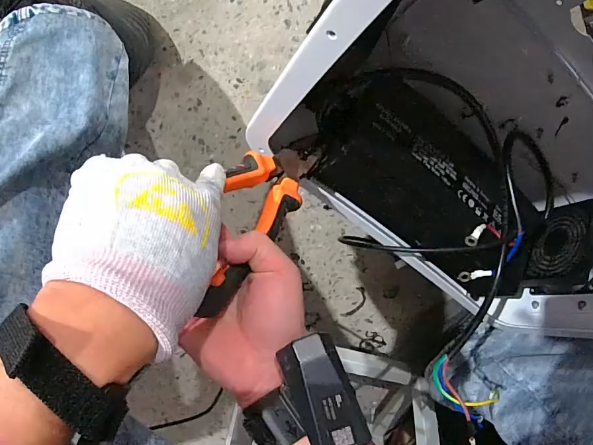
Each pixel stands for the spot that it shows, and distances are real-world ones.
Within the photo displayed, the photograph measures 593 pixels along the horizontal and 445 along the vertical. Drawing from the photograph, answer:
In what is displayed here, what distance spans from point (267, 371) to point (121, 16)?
384mm

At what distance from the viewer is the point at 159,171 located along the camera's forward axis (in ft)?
0.643

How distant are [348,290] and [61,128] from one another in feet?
1.400

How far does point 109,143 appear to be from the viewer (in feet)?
1.104

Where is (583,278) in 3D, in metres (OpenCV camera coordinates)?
(0.297, 0.047, 0.343)

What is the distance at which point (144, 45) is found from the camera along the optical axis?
390 millimetres

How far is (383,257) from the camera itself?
54.0 cm

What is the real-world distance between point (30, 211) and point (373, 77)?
297 mm

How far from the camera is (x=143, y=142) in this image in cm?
48.5

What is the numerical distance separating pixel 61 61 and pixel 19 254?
17.5 centimetres

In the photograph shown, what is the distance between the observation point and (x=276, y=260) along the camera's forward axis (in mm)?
258

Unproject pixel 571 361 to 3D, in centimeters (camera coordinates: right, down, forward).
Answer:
(27.8, 12.6, 32.3)

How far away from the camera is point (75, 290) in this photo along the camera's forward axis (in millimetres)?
147

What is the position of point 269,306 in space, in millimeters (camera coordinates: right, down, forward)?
(-16, 52, 250)

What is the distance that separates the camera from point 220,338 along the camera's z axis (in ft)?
0.808

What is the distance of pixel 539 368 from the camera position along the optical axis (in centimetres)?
34.2
